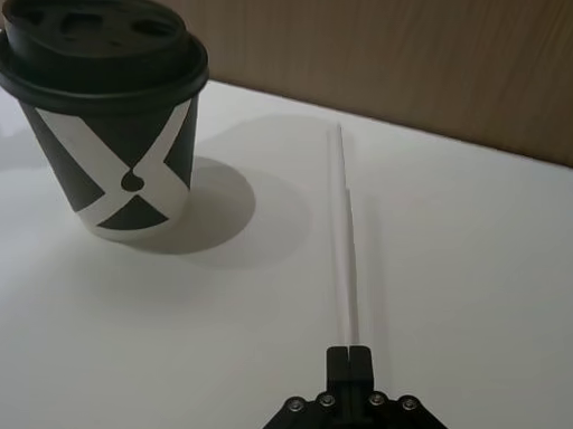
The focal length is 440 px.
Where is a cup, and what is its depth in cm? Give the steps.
Position in the image: (105, 72)
Edges: (20, 101), (195, 130)
Size in the image = sqrt((195 - 20)^2 + (130 - 101)^2) = 177 px
Actual size ≈ 7.3 cm
Distance from the camera = focal length * actual size / size in the image = 440 * 7.3 / 177 = 18.1 cm
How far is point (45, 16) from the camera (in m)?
0.170
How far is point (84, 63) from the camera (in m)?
0.162
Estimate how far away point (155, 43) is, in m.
0.175
